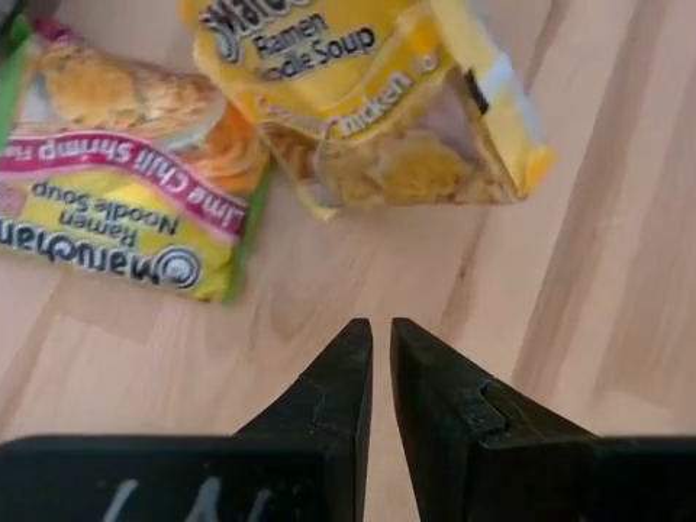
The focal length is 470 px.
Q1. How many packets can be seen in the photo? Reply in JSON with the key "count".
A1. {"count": 2}

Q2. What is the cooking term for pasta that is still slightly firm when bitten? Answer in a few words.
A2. Al dente

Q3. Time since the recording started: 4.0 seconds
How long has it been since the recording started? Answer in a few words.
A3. 4.0 seconds

Q4. How far do you reckon the surface at (235, 411) is from the green packet at (112, 196)? Round it.
A4. 5 in

Q5. Check whether the distance from the camera to the green packet at (112, 196) exceeds 11 in. Return a boolean.
A5. false

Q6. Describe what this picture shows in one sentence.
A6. Two packets of ramen noodle soup, one labelled chicken and the other lime chili shrimp, lie on a light wooden surface in front of a black gripper.

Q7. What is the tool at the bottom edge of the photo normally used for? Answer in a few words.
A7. Gripping and picking up objects

